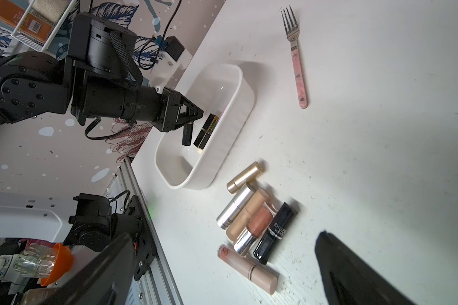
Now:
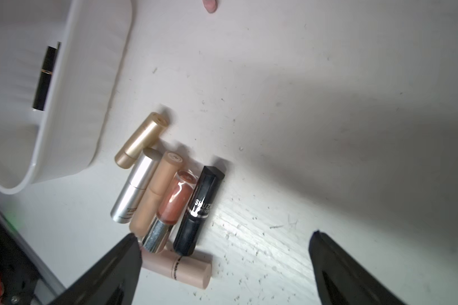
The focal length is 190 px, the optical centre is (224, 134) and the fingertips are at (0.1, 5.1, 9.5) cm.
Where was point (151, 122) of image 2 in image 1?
[254, 167]
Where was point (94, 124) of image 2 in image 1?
[218, 162]
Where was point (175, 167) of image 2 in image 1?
[264, 198]
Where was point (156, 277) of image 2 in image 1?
[236, 275]
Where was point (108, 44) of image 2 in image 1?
[238, 119]
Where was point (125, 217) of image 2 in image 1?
[225, 224]
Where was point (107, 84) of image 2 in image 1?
[231, 140]
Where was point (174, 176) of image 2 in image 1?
[263, 204]
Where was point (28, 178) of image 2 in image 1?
[184, 182]
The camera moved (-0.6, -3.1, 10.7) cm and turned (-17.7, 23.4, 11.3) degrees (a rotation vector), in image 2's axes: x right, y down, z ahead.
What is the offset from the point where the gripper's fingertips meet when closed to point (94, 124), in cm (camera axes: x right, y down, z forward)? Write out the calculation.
Match in image 1: (218, 162)
Lens distortion: small
Corrected for the turn = (218, 162) rotated by (17.7, -23.4, -11.3) degrees = (135, 111)
Disparity in x = 135 - 94 = 41 px
Pixels from centre = 135 - 224 = -89 px
Depth = (focal length * move right - pixels from centre * move ahead) / disparity = (190 * (-0.6) - (-89) * 10.7) / 41 = (-114 - (-952.3)) / 41 = 838.3 / 41 = 20.4 cm
Right of the camera = (x - centre x) * depth / focal length = (94 - 224) * 20.4 / 190 = -14.0 cm
Down from the camera = (y - centre y) * depth / focal length = (124 - 134) * 20.4 / 190 = -1.1 cm
Offset = (right, down, depth) - fingertips = (-14.0, -1.1, 20.4) - (0.1, 5.1, 9.5) = (-14.1, -6.2, 10.9) cm
Between the fingers? no
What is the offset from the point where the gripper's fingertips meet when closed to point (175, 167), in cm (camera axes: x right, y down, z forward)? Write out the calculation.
Match in image 1: (264, 198)
Lens distortion: small, but non-square pixels can throw off triangulation
Depth by eye ≈ 17.6 cm
Right of the camera ≈ -4.6 cm
Down from the camera ≈ 2.9 cm
Offset = (right, down, depth) - fingertips = (-4.6, 2.9, 17.6) - (0.1, 5.1, 9.5) = (-4.7, -2.2, 8.1) cm
Between the fingers? no
